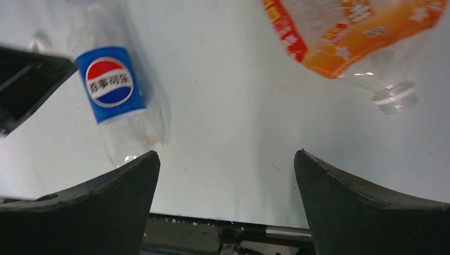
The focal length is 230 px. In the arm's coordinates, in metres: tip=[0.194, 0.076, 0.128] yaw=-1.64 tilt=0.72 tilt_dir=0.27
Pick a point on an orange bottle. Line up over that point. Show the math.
Orange bottle: pixel (361, 26)
Spot straight below the gripper: (257, 120)
Offset right in the image ≈ 0.088 m
Offset up in the image ≈ 0.088 m
Image right, in the arm's axes = (cos(yaw), sin(yaw)) = (cos(-1.64), sin(-1.64)) = (-0.069, -0.998)
Image up, in the arm's axes = (-sin(yaw), cos(yaw)) = (0.998, -0.069)
Move = offset right * image right + offset up * image up = 0.088 * (-0.069, -0.998) + 0.088 * (0.998, -0.069) = (0.082, -0.094) m
Goal = tip + move = (0.194, 0.076) + (0.082, -0.094) = (0.276, -0.018) m
Distance to move = sqrt(0.082^2 + (-0.094)^2) = 0.125 m
Lined up to begin with (within 0.02 m)? 0.125 >= 0.02, so no
